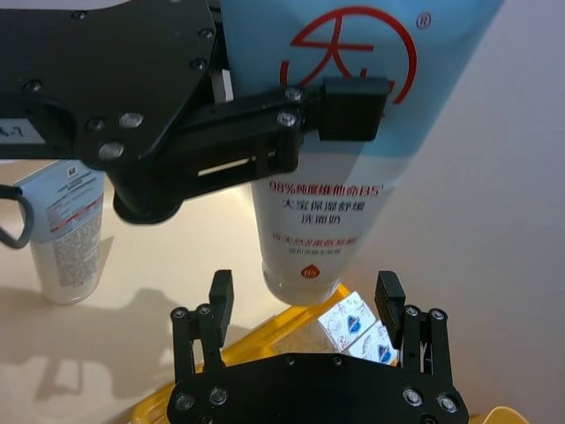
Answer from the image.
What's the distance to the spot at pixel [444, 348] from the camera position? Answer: about 13.3cm
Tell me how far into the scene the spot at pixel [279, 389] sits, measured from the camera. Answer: about 11.1cm
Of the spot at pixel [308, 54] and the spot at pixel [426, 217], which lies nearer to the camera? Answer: the spot at pixel [308, 54]
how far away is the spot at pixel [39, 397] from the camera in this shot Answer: about 28.6cm
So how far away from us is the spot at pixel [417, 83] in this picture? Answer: about 9.2cm
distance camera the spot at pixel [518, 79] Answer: about 25.5cm
